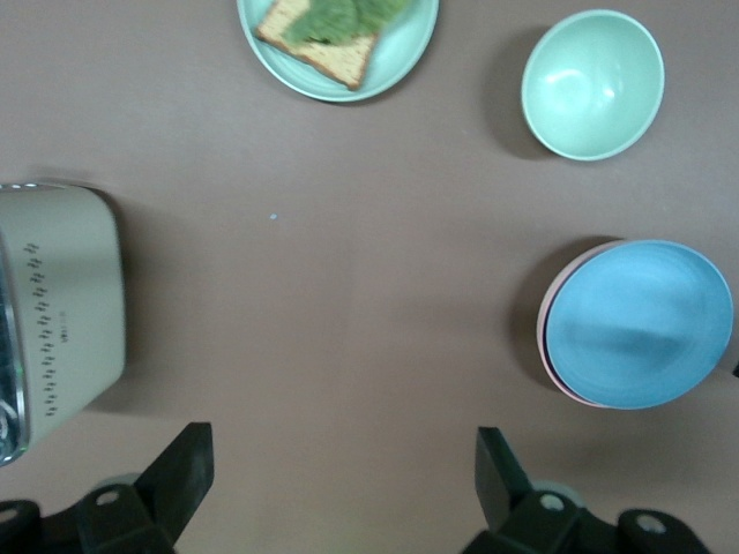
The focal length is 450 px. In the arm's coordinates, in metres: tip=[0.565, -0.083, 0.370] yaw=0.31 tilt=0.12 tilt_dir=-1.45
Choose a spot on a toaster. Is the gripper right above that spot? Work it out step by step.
Toaster: pixel (64, 312)
Spot straight below the gripper: (371, 270)
Error right in the picture ≈ -0.290 m
Error up in the picture ≈ -0.014 m
Picture right, in the arm's axes = (cos(yaw), sin(yaw)) = (cos(0.31), sin(0.31)) = (0.952, 0.305)
Picture up, in the arm's axes = (-sin(yaw), cos(yaw)) = (-0.305, 0.952)
Move = error right · picture right + error up · picture up = -0.290 · (0.952, 0.305) + (-0.014) · (-0.305, 0.952) = (-0.272, -0.102) m
Target = tip + move = (0.565, -0.083) + (-0.272, -0.102) = (0.293, -0.185) m
Distance to move = √((-0.272)² + (-0.102)²) = 0.290 m
Lined up (within 0.02 m)? 0.290 ≥ 0.02, so no
